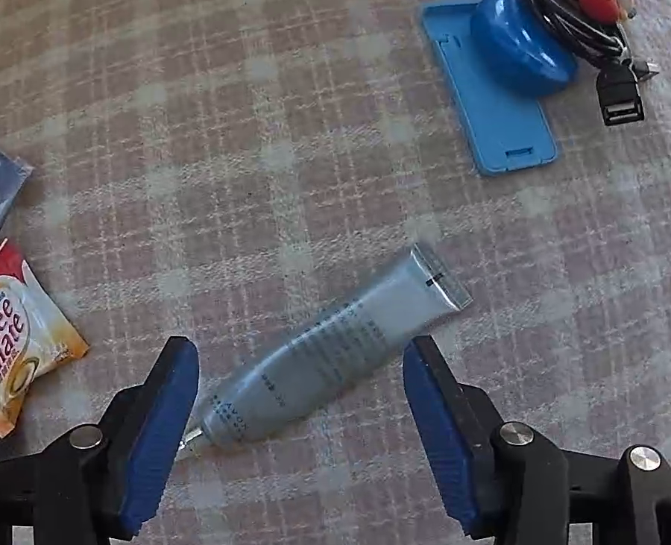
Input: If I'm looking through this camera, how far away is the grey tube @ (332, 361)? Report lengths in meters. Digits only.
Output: 0.136
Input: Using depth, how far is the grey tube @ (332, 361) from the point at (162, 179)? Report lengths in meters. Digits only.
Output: 0.082
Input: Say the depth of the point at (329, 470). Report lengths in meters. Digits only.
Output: 0.133
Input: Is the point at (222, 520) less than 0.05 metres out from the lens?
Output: Nope
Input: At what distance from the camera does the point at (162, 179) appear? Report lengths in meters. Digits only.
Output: 0.144
